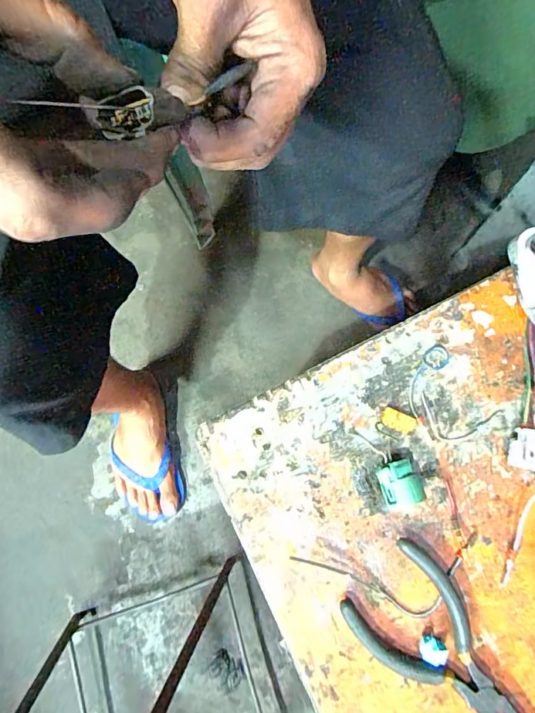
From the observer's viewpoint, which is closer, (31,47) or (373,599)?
(31,47)

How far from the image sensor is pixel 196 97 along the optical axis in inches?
7.95

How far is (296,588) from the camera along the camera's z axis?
28.8cm

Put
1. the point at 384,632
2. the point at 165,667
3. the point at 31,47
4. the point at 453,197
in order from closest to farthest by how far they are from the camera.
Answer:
the point at 31,47 → the point at 384,632 → the point at 165,667 → the point at 453,197

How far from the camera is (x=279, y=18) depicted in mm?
189

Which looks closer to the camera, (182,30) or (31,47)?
(31,47)

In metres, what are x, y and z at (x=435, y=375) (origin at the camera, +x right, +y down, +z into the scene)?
(0.126, 0.014, 0.314)

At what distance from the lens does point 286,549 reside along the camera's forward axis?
293 millimetres

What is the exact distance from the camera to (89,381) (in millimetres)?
467

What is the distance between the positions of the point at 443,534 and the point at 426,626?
0.056 metres

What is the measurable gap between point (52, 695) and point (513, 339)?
2.867 feet

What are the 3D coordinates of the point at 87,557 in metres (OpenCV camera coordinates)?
(-0.300, 0.335, 0.765)

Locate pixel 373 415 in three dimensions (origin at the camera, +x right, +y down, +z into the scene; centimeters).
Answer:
(7.7, 4.2, 30.9)

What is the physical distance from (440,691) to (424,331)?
23.3cm

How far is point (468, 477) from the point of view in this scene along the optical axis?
0.301 metres

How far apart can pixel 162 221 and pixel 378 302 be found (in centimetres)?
46.5

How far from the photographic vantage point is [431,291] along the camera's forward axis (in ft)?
2.753

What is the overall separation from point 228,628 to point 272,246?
2.195 ft

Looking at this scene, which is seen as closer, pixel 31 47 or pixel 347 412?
pixel 31 47

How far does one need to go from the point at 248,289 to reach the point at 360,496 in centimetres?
59.6

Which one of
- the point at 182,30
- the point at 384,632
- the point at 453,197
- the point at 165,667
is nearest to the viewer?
the point at 182,30

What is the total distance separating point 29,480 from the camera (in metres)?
0.798

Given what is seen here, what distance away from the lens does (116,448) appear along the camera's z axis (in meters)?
0.747
